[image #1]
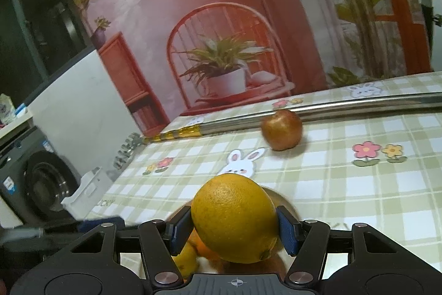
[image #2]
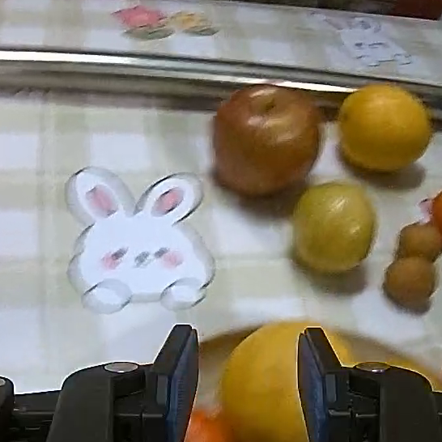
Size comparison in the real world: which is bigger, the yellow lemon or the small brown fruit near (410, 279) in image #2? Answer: yellow lemon
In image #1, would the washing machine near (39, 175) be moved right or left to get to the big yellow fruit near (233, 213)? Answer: right
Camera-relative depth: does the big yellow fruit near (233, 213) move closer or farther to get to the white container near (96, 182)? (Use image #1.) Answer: farther
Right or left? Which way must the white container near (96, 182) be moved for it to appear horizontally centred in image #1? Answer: right
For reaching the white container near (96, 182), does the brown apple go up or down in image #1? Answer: down
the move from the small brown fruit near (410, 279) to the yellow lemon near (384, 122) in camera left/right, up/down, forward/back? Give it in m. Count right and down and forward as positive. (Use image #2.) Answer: (-0.003, -0.090, 0.053)
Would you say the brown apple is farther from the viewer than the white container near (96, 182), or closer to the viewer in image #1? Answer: closer
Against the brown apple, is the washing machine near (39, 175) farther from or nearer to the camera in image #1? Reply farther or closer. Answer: farther
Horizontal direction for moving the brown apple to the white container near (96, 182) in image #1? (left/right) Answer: left
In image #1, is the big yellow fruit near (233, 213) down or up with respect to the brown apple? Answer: down
